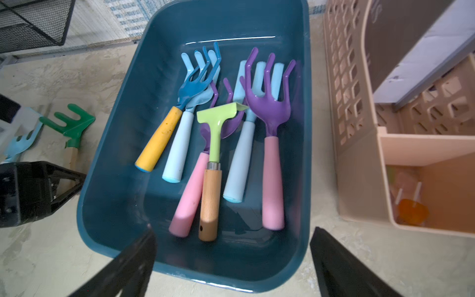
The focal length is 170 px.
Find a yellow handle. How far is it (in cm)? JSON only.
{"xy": [149, 157], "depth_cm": 24.8}
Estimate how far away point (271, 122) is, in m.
0.22
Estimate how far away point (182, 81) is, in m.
0.31
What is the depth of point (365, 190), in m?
0.15
